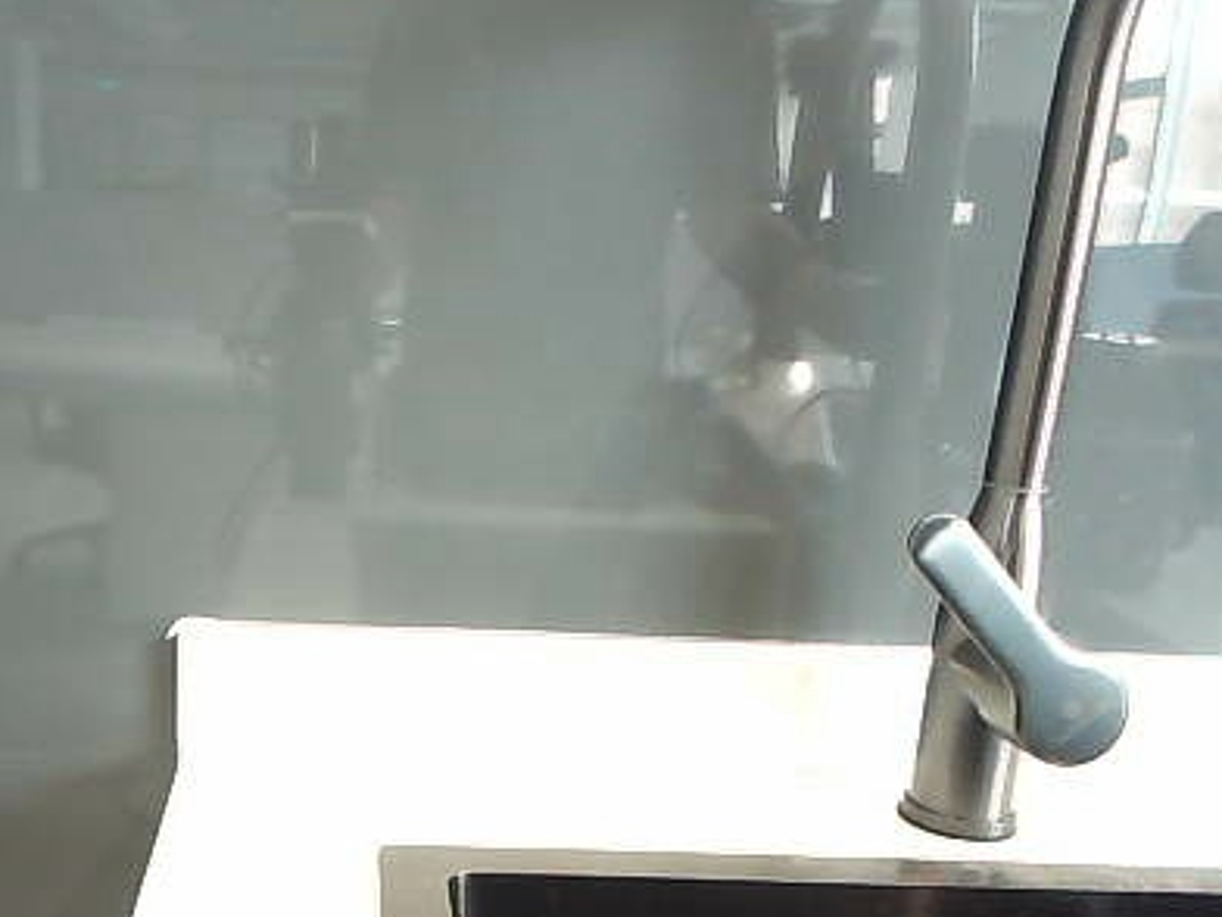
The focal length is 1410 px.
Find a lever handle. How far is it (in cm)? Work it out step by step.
Position in the image: (1052, 697)
Edges: (907, 548), (1101, 750)
Size in the image = √((1101 - 907)² + (750 - 548)²) = 280 px
Actual size ≈ 10.1 cm
Depth = focal length × actual size / size in the image = 1410 × 10.1 / 280 = 50.9 cm
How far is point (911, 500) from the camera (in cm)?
64.7
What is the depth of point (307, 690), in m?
0.637
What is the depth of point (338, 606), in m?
0.647
